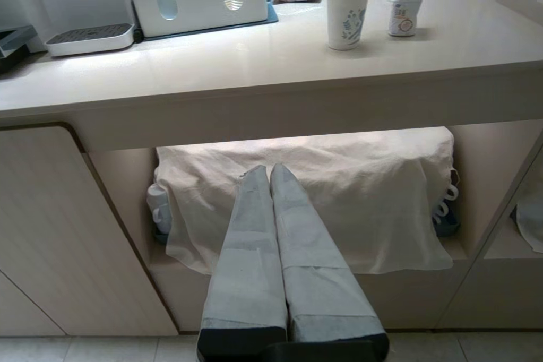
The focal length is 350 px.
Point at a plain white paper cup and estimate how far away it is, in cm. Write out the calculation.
Pixel: (343, 32)
Opposite edges: (327, 25), (362, 25)
Span in the image = 362 − 327 = 35 px
True span ≈ 5.6 cm
Distance = focal length × true span ÷ span in the image = 350 × 5.6 ÷ 35 = 56.0 cm
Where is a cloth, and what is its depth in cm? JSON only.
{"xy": [374, 175], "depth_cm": 80.8}
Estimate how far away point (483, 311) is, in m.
0.997
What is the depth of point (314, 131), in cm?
59.5
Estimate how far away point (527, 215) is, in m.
0.847
